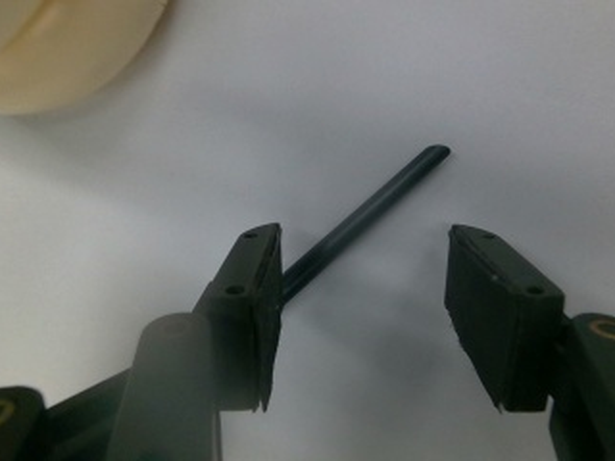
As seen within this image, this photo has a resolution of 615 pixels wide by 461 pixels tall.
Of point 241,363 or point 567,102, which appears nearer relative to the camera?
point 241,363

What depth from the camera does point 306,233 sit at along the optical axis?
0.384ft

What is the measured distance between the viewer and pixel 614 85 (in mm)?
93

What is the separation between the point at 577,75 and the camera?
94mm

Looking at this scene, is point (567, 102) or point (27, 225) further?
point (27, 225)

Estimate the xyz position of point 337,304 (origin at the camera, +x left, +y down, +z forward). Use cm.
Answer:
(-0.9, 2.1, 11.9)

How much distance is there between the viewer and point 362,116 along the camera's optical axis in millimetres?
108

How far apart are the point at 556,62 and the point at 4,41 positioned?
0.121m

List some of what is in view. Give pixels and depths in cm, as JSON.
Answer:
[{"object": "stick", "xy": [383, 196], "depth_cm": 10.8}]

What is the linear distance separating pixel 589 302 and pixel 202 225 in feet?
0.350

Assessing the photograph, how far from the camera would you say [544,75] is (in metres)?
0.096

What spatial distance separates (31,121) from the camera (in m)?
0.133

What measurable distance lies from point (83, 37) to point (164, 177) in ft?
0.134

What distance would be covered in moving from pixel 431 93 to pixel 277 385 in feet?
0.309

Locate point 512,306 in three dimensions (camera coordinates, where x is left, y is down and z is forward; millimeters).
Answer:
(-32, 12, 64)

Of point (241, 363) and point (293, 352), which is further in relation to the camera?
point (293, 352)

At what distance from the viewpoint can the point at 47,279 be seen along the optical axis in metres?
0.142

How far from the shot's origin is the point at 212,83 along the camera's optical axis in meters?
0.117
